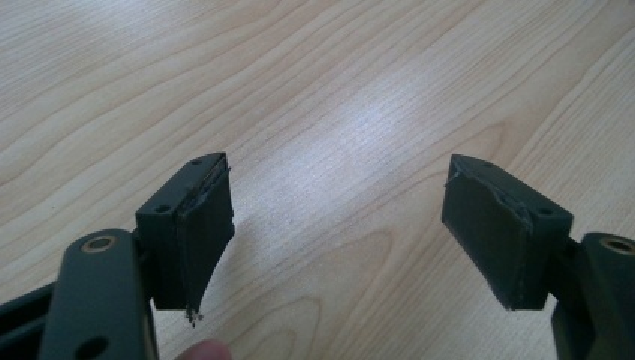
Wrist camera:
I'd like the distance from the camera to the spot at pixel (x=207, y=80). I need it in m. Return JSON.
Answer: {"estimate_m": 0.15}
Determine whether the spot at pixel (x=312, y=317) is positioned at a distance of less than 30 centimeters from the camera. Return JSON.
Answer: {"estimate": true}
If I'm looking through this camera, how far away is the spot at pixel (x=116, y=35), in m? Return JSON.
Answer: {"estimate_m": 0.16}
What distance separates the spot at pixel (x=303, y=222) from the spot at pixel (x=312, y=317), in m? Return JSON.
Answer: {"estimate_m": 0.03}
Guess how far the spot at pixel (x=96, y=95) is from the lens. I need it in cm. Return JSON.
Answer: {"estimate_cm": 14}
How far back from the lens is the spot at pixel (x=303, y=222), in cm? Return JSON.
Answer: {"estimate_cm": 13}
